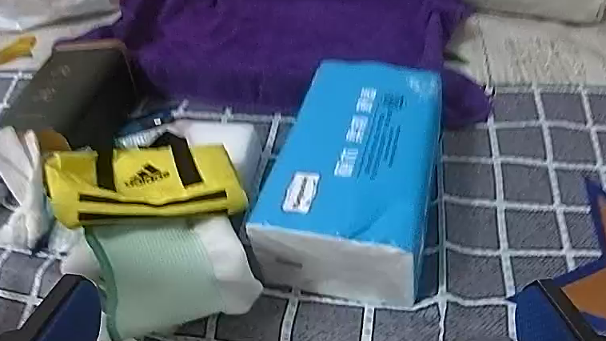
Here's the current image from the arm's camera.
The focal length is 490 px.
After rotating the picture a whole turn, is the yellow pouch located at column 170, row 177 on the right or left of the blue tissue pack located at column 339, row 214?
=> left
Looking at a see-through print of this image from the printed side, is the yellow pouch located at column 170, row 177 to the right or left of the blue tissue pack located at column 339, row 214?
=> left
